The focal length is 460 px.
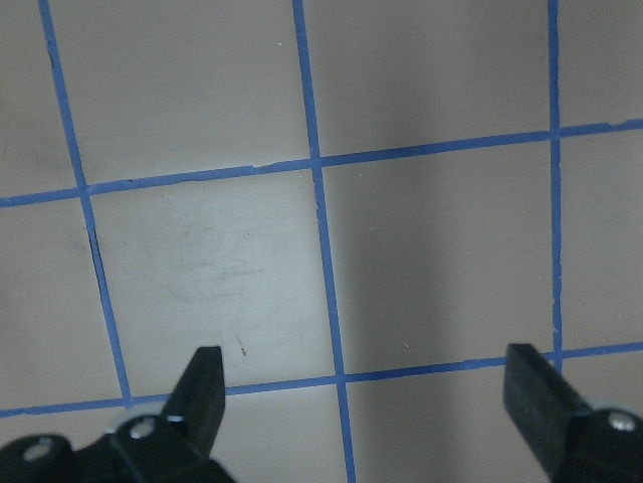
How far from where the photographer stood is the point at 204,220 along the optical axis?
479mm

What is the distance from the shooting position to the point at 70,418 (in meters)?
0.506

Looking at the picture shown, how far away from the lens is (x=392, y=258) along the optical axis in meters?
0.484

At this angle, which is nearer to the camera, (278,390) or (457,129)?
(457,129)

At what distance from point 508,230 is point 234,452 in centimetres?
38.0

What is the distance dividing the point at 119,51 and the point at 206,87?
0.300 ft

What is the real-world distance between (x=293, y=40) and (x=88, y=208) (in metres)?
0.268

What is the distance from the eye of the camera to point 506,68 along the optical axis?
46.4 centimetres

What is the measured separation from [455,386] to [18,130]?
0.525m

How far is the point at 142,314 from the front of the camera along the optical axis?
19.37 inches

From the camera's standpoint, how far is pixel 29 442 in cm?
9.2

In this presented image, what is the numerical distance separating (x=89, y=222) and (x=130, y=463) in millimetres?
447

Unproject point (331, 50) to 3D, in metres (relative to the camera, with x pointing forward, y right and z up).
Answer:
(0.459, 0.005, 0.187)

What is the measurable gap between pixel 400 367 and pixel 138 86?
395 millimetres

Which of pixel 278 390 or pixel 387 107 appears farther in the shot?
pixel 278 390

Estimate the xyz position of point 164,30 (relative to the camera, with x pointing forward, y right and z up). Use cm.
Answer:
(45.4, -15.8, 20.5)

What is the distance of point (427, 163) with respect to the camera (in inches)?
18.65

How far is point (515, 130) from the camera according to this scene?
0.470 m

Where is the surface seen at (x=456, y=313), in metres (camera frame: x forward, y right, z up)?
(0.492, 0.138, -0.077)

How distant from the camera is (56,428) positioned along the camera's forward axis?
50.8cm
